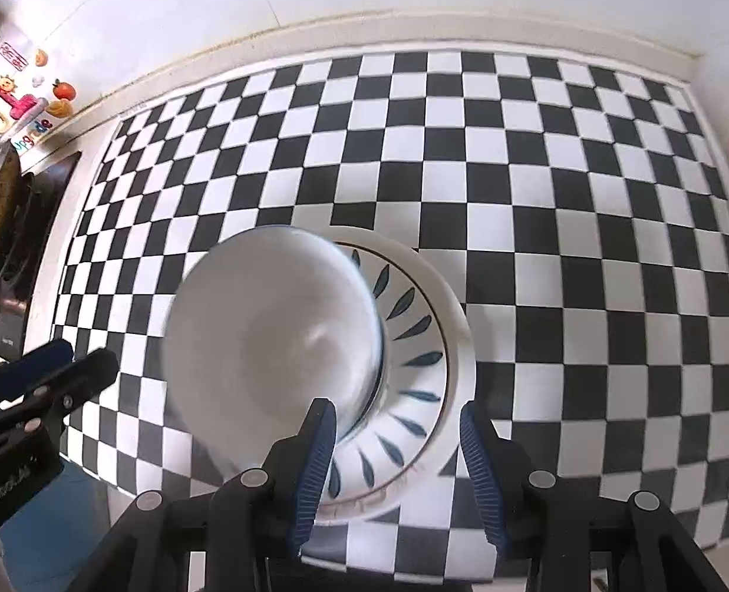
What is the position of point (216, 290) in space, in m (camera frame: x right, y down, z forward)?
(-0.074, -0.003, 0.171)

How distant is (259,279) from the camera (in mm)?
173

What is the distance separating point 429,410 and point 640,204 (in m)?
0.257

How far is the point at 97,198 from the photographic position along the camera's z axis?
0.407 m

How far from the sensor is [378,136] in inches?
12.41

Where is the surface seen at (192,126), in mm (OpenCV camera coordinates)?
(-221, -213, 388)

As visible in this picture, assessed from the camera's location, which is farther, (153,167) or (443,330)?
(153,167)

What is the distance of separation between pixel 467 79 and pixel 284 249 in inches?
11.22

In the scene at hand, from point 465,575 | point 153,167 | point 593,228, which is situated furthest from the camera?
point 153,167

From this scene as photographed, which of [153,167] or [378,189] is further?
[153,167]

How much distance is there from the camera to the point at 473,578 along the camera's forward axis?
0.201 m

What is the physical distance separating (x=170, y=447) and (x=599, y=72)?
1.938 ft

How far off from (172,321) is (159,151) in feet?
1.137

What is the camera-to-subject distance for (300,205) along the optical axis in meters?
0.312

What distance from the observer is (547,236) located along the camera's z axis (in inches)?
10.17

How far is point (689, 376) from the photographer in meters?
0.201

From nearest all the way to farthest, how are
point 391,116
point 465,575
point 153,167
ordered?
point 465,575
point 391,116
point 153,167

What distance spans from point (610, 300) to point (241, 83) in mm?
470

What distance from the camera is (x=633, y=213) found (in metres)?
0.246

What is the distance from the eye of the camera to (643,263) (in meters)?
0.234

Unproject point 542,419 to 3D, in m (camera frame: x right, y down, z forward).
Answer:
(0.125, 0.087, 0.225)

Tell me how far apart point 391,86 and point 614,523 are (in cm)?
38.5

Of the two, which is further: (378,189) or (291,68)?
(291,68)
